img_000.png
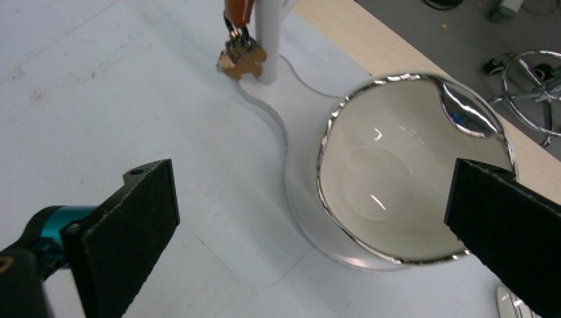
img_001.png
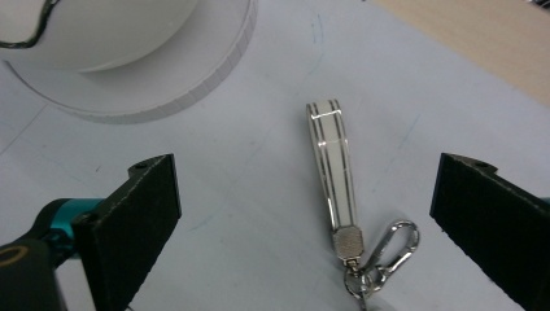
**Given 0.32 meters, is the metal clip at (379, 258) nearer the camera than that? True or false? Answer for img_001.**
True

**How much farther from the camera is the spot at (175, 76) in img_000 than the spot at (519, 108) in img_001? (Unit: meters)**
0.124 meters

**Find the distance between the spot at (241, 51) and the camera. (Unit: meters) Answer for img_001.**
0.178 meters

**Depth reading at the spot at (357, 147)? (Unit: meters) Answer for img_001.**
0.171 meters

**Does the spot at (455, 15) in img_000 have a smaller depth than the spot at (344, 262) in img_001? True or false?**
False

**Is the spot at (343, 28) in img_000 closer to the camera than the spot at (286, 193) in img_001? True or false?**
False

